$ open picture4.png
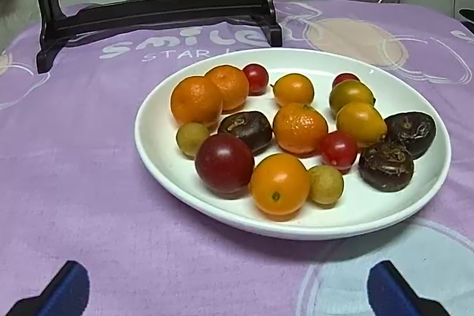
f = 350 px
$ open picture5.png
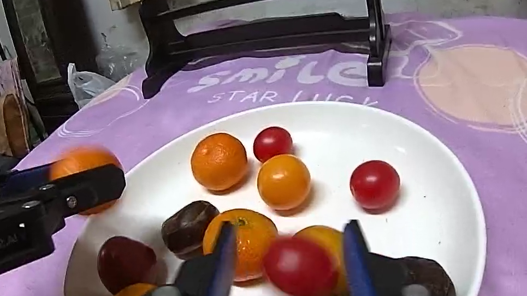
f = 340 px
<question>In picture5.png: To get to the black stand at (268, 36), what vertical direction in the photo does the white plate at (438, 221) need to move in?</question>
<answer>up</answer>
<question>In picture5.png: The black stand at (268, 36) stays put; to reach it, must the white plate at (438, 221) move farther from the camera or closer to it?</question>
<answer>farther</answer>
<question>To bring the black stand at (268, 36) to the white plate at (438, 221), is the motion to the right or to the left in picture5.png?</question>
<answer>right</answer>
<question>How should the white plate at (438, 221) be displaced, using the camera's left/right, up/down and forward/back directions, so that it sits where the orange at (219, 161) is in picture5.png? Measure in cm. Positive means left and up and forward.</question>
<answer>+13.5, +3.1, +6.3</answer>
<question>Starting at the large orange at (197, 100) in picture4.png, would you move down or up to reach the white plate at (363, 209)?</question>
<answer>down</answer>
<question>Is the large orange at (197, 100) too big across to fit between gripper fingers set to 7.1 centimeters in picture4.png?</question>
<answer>No</answer>
